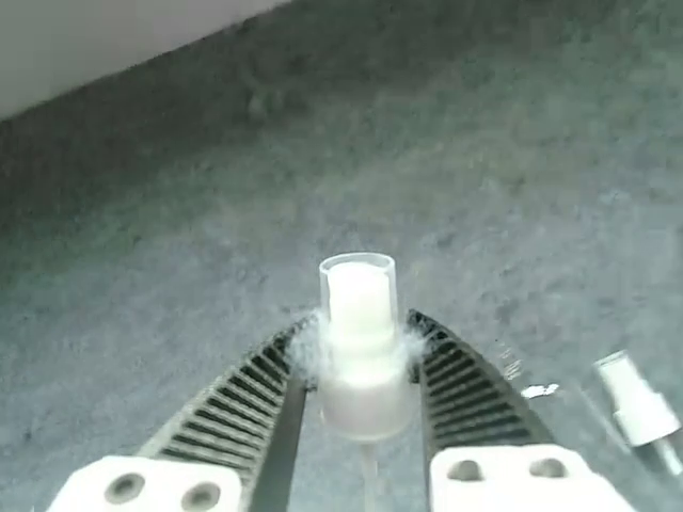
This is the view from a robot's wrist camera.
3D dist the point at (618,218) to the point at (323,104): 0.200m
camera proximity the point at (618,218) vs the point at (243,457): the point at (243,457)
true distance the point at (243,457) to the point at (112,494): 0.023m
